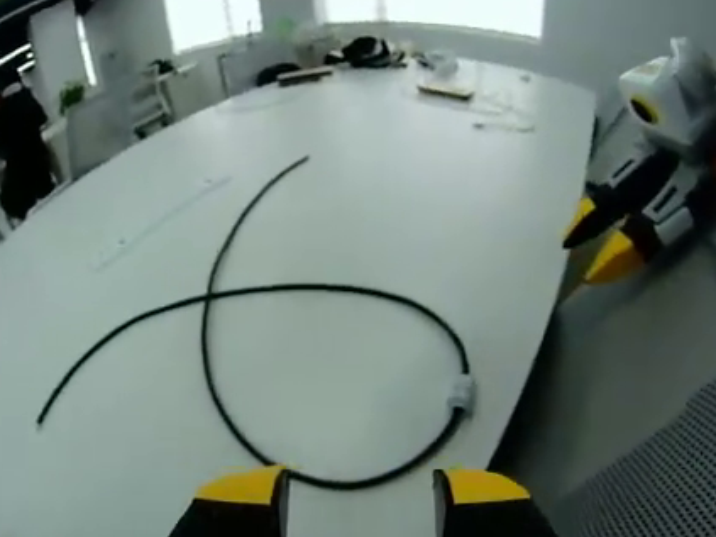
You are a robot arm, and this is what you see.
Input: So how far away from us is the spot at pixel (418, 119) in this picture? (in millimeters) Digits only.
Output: 796
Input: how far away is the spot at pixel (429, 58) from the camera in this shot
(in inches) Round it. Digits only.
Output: 53
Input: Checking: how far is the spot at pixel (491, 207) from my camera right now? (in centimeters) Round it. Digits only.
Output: 49
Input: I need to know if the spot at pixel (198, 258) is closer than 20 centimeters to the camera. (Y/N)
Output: N
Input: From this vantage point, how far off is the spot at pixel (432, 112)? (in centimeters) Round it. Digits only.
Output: 84
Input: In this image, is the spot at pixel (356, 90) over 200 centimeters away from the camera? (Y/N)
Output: N
